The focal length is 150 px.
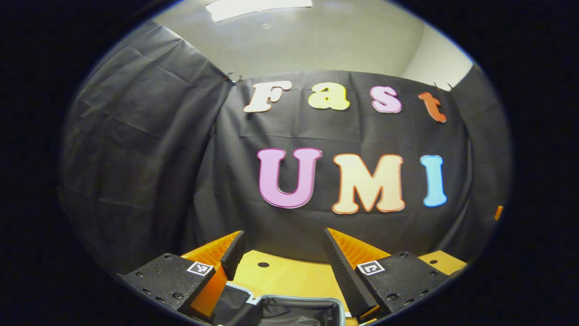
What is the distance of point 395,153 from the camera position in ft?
1.97

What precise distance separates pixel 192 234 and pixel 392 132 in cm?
133.3

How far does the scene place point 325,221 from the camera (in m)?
0.62

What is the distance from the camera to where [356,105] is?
710 millimetres

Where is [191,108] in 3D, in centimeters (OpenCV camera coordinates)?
(-58.7, -37.4, 71.8)

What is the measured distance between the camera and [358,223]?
0.57m

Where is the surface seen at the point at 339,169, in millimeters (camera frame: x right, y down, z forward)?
(223, 32, 649)

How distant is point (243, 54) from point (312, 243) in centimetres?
161.7

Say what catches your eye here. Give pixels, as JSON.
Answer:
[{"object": "suitcase", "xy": [290, 316]}]

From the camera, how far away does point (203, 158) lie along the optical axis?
2.853ft

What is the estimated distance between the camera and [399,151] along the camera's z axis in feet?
1.94

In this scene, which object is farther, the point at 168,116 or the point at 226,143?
the point at 226,143

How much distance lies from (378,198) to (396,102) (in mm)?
624

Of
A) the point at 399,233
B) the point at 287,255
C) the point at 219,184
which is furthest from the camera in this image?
the point at 219,184

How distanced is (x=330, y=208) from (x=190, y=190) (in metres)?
0.80

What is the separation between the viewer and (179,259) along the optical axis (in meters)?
0.06

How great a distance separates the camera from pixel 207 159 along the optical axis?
877mm

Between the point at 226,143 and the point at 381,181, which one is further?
the point at 226,143
